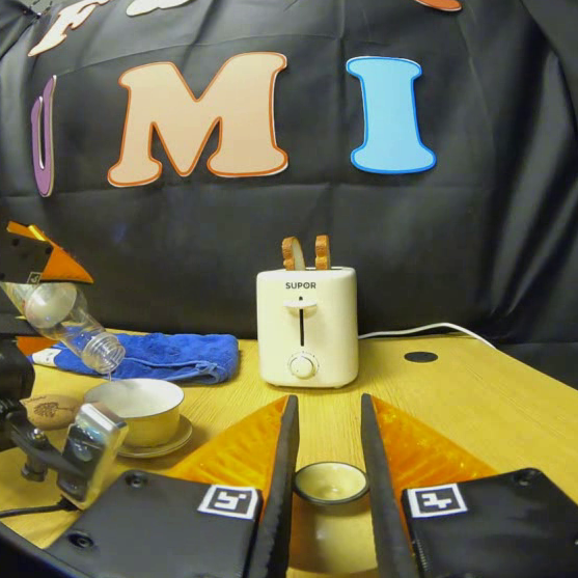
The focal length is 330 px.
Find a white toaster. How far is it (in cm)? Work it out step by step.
Position in the image: (305, 327)
Opposite edges: (257, 329), (357, 326)
Span in the image = sqrt((357 - 257)^2 + (329 - 326)^2) = 100 px
True span: about 12.5 cm
Distance from the camera = focal length * true span / span in the image = 330 * 12.5 / 100 = 41.2 cm
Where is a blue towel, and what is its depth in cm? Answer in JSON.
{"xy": [167, 357], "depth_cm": 41.2}
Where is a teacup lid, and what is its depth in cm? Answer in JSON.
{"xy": [330, 485], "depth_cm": 9.0}
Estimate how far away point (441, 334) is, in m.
0.63
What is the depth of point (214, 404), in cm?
33.1
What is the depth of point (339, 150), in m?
0.59
